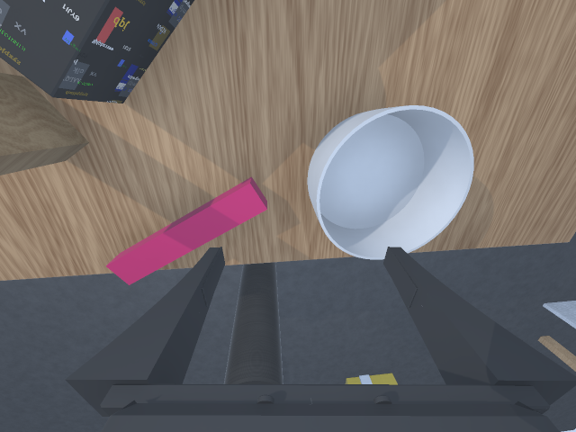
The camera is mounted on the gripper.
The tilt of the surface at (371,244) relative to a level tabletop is 88°.
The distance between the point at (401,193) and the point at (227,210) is 17.0 cm.
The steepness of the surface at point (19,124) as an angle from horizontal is 90°.
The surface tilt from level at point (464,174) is 89°.
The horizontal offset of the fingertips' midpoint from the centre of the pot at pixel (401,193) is 7.8 cm.
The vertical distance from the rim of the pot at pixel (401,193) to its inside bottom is 4.8 cm.
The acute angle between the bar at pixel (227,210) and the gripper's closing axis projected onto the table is 28°.
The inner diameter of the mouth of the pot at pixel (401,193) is 11.4 cm.
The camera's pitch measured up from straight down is 26°.
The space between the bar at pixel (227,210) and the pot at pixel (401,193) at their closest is 3.9 cm.
